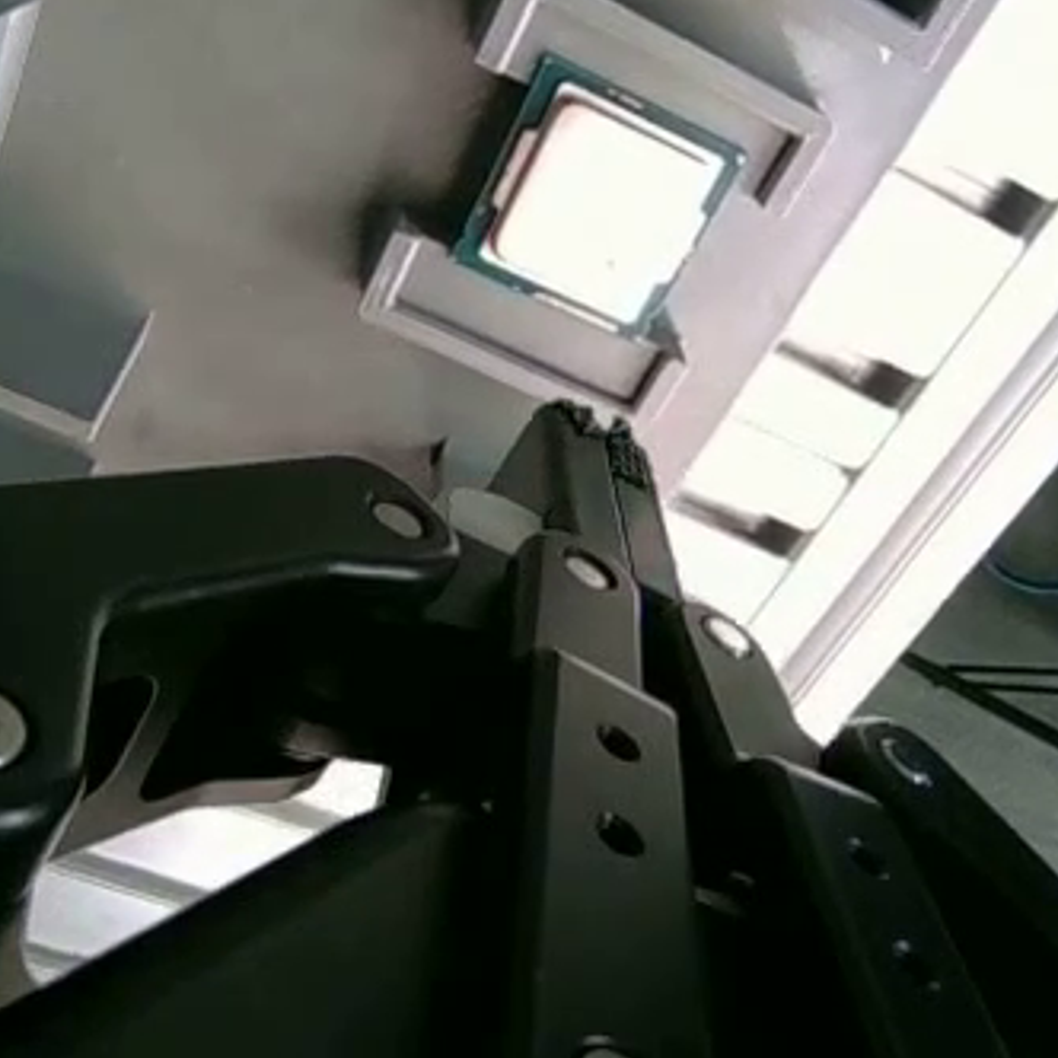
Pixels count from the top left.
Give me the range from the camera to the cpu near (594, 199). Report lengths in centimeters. Approximately 21.0 cm
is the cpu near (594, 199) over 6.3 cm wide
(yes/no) No
